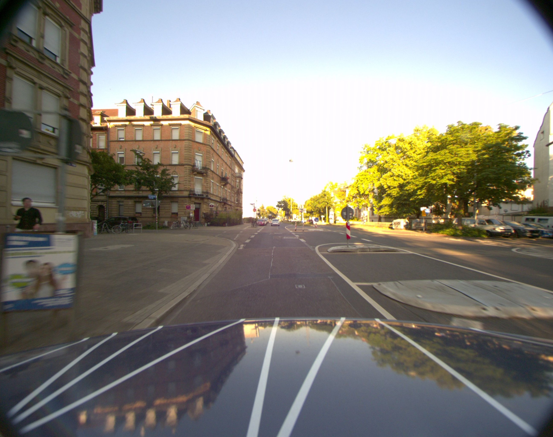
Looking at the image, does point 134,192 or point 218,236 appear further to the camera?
point 134,192

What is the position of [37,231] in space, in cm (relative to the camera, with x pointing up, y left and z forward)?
(-32, 722, 582)

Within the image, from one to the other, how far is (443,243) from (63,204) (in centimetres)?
2175

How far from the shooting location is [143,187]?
28.5 meters

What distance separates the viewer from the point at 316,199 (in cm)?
7370

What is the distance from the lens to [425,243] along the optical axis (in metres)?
12.5

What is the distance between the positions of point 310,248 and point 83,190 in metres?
12.9

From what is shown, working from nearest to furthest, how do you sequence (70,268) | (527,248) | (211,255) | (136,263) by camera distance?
(70,268)
(136,263)
(211,255)
(527,248)

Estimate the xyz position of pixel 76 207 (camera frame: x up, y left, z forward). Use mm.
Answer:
(683, 10828, 10467)

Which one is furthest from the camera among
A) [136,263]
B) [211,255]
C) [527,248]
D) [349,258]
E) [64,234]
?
[527,248]

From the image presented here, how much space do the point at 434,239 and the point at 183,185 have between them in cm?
2955

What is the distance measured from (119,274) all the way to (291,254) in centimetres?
595

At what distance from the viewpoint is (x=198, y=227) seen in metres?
25.2

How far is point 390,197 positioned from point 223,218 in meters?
27.8

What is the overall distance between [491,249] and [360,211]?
51.9 metres

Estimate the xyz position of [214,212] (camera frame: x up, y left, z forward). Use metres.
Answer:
(1.33, 10.65, 32.91)

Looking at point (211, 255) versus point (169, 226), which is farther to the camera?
point (169, 226)

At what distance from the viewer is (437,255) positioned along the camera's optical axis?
8401 mm

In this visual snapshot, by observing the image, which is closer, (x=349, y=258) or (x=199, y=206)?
(x=349, y=258)

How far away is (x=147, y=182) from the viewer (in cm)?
2463

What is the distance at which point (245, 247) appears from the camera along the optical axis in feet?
36.6

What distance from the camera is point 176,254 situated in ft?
26.2

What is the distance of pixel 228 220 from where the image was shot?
30.3 metres
